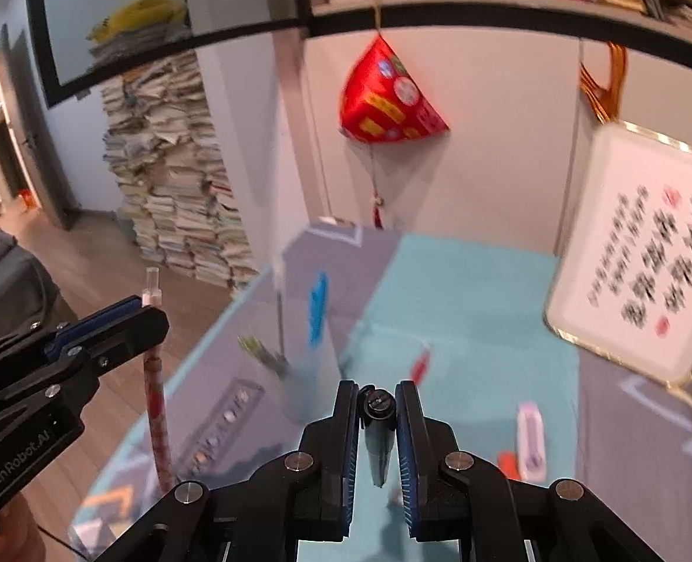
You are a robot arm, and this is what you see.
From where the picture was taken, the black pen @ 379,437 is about 0.114 m away.
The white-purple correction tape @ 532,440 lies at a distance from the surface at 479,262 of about 0.268 m.
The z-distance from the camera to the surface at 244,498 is 0.064 m.
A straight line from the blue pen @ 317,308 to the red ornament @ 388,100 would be 0.386 m long.
